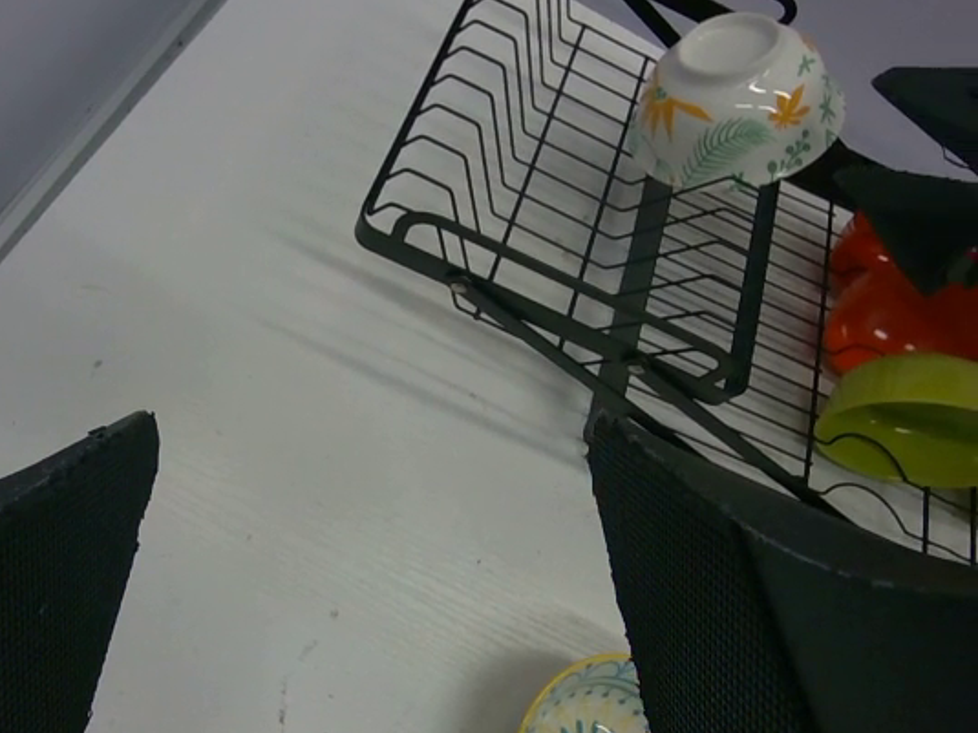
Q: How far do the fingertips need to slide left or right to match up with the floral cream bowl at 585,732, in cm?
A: About 10.6 centimeters right, I think.
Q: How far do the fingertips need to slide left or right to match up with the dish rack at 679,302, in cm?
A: About 21.0 centimeters right, I think.
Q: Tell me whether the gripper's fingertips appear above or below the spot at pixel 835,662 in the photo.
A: The gripper's fingertips appear above the spot at pixel 835,662 in the photo.
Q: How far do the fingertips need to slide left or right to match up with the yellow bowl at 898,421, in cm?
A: About 32.5 centimeters right, I think.
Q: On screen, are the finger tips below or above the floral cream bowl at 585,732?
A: The finger tips appear above the floral cream bowl at 585,732 in the image.
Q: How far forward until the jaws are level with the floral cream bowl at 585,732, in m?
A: 0.018 meters.
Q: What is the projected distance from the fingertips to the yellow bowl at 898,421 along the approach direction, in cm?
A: Estimated 18.1 centimeters.
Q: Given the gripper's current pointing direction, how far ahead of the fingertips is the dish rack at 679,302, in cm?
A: About 28.6 centimeters.
